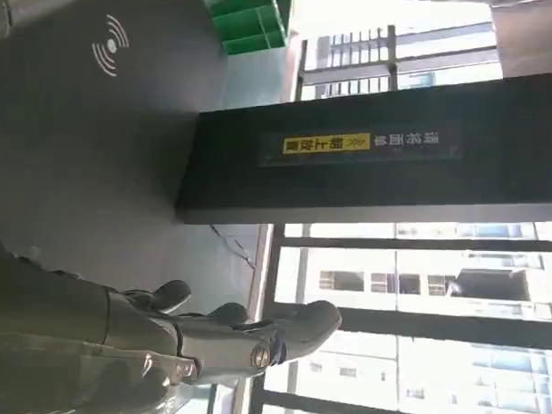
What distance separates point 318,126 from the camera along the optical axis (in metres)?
0.388

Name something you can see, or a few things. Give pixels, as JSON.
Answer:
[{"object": "plate", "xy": [104, 126]}]

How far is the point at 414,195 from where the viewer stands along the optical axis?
32.9cm

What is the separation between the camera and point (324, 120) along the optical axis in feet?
1.279

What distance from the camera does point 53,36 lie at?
0.791 feet

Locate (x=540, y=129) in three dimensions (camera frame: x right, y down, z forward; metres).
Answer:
(0.205, -0.061, 0.327)

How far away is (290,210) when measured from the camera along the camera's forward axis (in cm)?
35.7

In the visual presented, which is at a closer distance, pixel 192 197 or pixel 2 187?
pixel 2 187

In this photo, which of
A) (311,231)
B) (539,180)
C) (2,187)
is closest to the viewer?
(2,187)

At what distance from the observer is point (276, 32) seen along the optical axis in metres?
0.487

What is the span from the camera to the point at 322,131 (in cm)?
38.4

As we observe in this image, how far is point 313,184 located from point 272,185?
38 millimetres

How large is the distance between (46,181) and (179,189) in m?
0.164

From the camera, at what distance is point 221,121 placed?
1.396 ft

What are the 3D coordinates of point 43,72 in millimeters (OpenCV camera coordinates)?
(-148, -85, 234)

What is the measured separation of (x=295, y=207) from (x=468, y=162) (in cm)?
14.2

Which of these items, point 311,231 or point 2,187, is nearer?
point 2,187

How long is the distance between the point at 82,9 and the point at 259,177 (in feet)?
0.653
